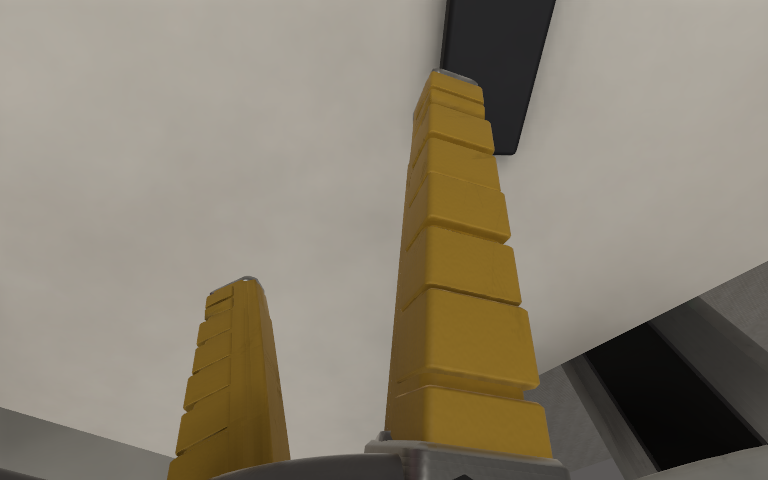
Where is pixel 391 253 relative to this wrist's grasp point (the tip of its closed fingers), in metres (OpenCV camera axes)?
(0.008, 0.004, 0.144)

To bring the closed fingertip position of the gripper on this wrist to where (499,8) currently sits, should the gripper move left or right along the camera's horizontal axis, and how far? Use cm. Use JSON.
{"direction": "right", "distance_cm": 6.6}

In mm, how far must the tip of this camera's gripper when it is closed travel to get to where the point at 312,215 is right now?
139

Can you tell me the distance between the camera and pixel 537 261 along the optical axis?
0.293 m

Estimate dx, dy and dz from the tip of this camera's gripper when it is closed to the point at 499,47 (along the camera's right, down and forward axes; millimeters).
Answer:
(70, -123, 40)

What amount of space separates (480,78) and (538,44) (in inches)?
1.42

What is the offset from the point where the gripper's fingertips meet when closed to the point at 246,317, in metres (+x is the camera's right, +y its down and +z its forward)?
(-0.052, 0.021, -0.023)

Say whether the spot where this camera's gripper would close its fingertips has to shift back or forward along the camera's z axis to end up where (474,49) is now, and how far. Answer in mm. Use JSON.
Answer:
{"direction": "forward", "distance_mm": 41}

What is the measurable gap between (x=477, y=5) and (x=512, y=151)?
9.1 cm

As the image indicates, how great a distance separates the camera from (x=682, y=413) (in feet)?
1.493

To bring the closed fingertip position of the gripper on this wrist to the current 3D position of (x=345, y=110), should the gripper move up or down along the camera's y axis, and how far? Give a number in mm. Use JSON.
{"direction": "up", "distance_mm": 101}

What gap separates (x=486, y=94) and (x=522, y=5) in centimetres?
4.7

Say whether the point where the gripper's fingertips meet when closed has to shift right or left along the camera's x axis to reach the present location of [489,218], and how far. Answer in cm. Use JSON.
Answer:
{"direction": "right", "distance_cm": 2.1}

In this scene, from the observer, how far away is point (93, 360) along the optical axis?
0.367 m

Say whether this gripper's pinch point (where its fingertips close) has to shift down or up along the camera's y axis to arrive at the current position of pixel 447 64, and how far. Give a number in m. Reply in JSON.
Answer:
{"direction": "up", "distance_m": 0.116}

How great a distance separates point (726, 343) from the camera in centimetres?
46.3

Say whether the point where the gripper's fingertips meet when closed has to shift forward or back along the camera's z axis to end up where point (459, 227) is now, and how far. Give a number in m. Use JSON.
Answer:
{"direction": "back", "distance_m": 0.085}

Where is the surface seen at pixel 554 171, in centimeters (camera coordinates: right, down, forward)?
(13.6, -5.5, 24.3)

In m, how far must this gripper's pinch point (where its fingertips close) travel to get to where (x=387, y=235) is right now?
0.134

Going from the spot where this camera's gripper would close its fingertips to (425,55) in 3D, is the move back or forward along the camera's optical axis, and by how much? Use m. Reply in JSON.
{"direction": "forward", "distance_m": 0.057}
